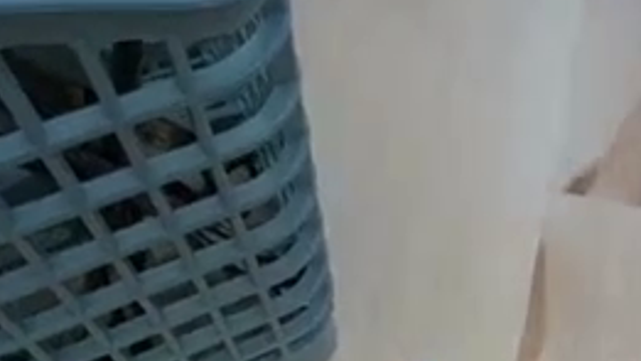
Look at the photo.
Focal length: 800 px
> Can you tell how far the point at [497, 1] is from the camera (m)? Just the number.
0.308
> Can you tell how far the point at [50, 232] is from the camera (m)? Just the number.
0.147
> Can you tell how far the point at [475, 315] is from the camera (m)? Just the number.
0.231
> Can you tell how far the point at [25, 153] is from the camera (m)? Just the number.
0.127
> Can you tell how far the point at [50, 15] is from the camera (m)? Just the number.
0.110
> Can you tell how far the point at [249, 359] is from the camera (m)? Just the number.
0.200
